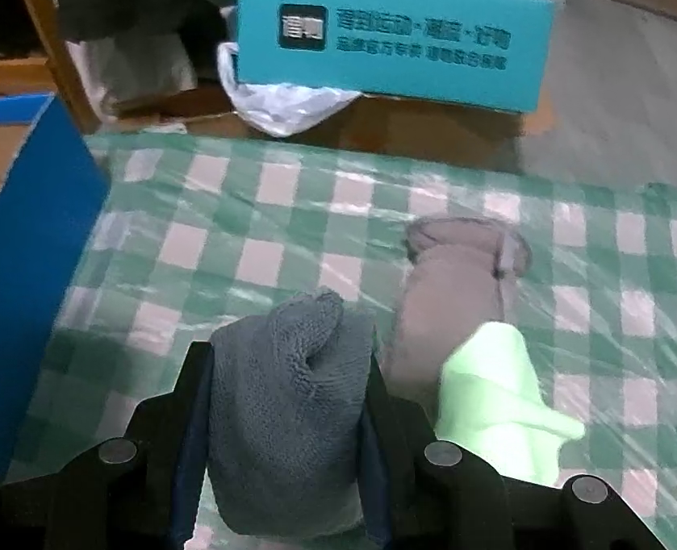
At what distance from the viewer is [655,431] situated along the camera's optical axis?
0.302 metres

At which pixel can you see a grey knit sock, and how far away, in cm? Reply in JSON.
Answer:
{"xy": [292, 406], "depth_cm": 9.9}

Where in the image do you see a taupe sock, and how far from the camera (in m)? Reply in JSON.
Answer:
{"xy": [453, 295], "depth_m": 0.306}

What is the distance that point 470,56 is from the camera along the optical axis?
19.20 inches

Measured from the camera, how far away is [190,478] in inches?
3.29

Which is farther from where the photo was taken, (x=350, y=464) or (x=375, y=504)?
(x=350, y=464)

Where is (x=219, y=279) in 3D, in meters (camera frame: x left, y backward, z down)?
(0.087, -0.355, 0.004)

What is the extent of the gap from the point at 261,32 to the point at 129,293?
1.068 feet

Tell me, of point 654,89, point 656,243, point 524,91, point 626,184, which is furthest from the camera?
point 654,89

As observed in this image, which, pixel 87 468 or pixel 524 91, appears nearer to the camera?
pixel 87 468

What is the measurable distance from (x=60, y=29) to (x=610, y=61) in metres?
1.274

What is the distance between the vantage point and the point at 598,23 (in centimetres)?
120.4

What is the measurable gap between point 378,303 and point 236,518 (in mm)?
258

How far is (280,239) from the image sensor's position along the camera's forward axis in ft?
1.227

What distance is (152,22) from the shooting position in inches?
22.04

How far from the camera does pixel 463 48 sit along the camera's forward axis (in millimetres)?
483

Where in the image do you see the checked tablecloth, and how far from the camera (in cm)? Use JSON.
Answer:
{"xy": [624, 278], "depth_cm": 35.6}

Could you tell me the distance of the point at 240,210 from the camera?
38.1 centimetres

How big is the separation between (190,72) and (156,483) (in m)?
0.906

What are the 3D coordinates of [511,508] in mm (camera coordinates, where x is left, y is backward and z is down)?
(-29, -73, 39)
